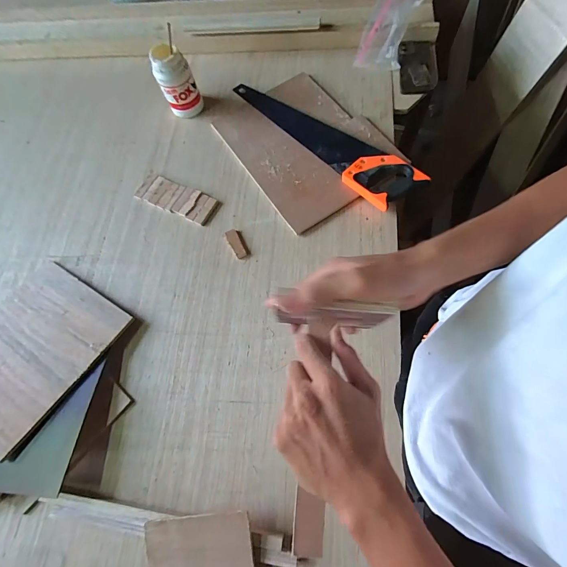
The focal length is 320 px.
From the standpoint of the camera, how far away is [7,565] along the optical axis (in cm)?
52.5

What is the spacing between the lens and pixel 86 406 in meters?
0.58

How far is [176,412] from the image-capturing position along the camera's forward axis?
0.57m

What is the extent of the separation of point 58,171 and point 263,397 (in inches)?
29.91

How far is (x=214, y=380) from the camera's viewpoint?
58.9 centimetres

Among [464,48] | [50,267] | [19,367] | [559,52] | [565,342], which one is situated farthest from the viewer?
[464,48]

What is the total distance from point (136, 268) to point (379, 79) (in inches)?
28.11

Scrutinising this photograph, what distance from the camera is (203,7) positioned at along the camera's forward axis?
930mm

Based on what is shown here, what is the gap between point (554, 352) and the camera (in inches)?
9.19

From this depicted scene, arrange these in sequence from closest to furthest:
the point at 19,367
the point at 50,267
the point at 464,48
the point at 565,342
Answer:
the point at 565,342, the point at 19,367, the point at 50,267, the point at 464,48

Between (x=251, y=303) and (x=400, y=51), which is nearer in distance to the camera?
(x=251, y=303)

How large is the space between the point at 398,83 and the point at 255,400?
79.3 cm

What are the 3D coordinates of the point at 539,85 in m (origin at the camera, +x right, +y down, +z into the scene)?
(0.732, -0.560, 0.894)

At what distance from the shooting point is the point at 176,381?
1.961 ft

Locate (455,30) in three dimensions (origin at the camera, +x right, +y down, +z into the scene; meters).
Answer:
(0.706, -1.023, 1.317)

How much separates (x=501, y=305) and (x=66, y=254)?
803 millimetres

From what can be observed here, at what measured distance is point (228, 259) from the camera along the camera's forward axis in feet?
2.20

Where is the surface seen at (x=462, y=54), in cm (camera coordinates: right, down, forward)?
(79.6, -100.5, 142.2)

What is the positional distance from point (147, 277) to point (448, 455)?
0.61m

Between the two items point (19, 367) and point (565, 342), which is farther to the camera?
point (19, 367)

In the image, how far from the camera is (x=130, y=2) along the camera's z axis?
1.00 meters

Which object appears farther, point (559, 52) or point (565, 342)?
point (559, 52)

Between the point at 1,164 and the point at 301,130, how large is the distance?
0.75 metres
